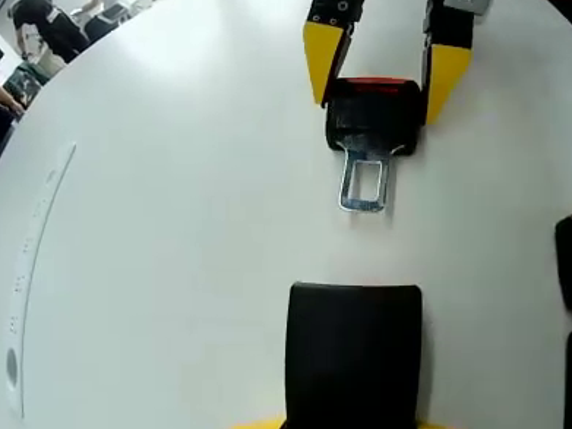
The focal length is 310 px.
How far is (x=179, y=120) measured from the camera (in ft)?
0.768

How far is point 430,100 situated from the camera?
0.148 meters

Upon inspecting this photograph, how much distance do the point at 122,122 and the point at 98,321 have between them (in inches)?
7.45

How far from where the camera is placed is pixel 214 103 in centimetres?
23.0

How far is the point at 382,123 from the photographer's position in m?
0.153

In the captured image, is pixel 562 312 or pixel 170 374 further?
pixel 170 374

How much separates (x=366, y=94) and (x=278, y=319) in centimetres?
12.7

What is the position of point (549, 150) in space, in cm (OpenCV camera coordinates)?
(15.5, -5.0, 13.7)

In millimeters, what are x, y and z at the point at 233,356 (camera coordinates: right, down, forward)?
(-28, 68, 140)

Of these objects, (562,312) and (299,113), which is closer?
(562,312)

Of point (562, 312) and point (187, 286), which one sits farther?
point (187, 286)

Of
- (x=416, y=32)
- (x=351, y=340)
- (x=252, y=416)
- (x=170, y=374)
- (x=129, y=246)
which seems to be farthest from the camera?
(x=416, y=32)

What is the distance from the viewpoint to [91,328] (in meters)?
0.178

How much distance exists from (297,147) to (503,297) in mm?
139

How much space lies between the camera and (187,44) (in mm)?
306

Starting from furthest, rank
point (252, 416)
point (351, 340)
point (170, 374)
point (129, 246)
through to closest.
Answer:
point (129, 246), point (170, 374), point (252, 416), point (351, 340)

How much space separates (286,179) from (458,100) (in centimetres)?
12.1

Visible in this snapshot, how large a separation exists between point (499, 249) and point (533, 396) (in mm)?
74

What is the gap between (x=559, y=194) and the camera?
0.124 meters

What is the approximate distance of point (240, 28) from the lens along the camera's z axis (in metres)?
0.286

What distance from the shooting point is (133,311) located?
0.559 feet

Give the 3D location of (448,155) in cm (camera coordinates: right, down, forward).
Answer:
(8.7, -3.6, 15.3)

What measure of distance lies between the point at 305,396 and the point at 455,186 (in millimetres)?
125
